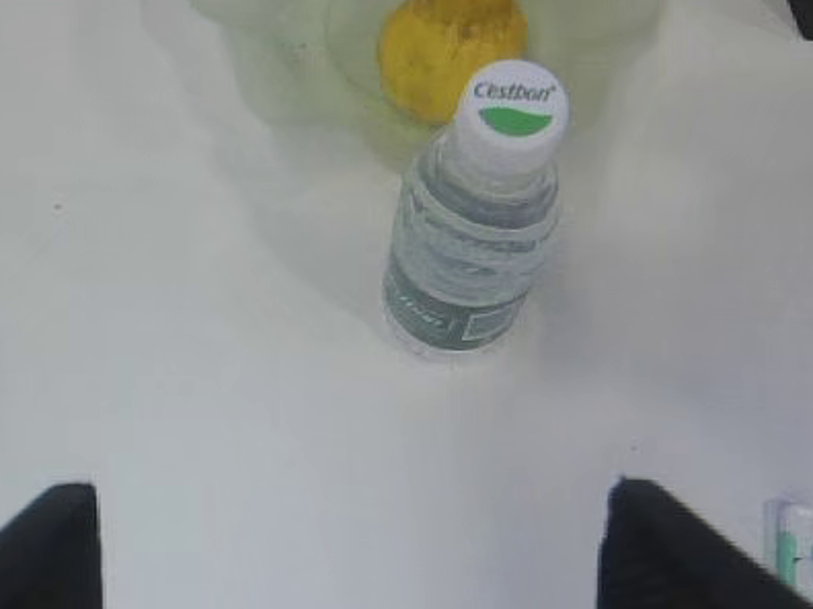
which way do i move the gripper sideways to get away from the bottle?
left
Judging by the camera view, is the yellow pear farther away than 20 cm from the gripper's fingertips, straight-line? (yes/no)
Yes.
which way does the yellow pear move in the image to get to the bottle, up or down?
down
